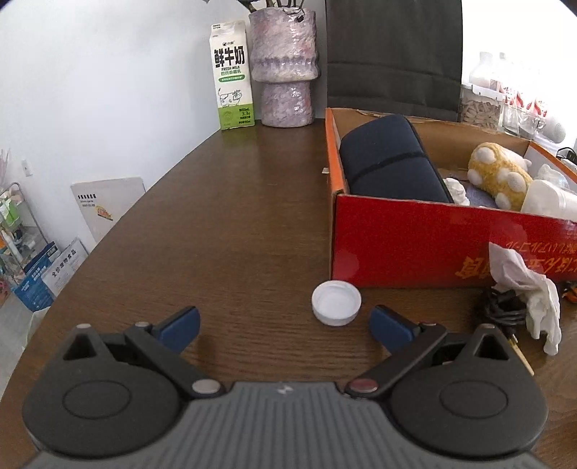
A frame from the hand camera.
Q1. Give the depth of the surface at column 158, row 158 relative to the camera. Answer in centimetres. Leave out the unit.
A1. 70.8

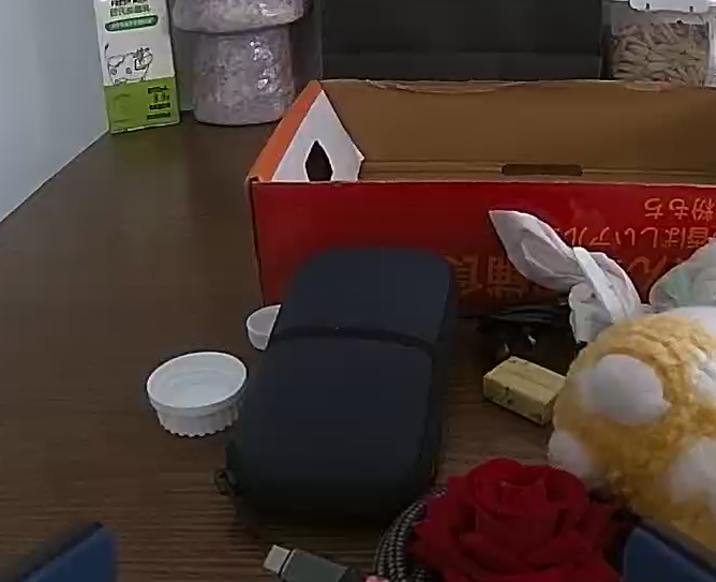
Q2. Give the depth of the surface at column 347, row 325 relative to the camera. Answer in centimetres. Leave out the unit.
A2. 31.1

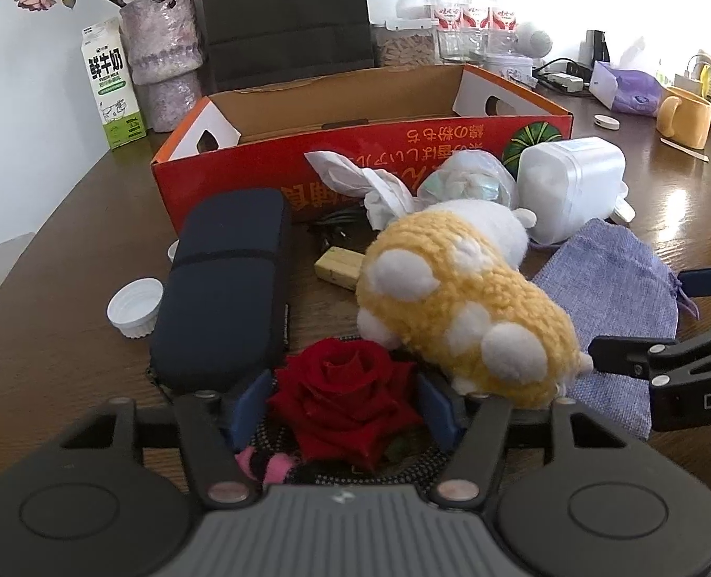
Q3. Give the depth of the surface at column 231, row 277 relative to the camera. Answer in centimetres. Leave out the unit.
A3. 20.1

